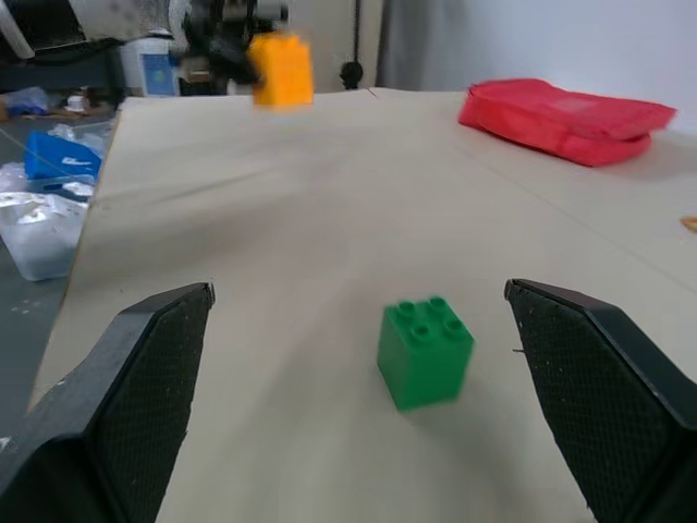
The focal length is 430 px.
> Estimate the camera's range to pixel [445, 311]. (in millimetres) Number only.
189
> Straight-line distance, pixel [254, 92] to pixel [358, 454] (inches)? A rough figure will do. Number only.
12
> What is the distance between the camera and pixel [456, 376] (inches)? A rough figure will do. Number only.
7
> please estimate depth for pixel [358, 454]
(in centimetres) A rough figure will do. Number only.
17
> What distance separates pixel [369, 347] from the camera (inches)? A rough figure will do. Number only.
9
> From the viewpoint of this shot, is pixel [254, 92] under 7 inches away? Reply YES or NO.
NO
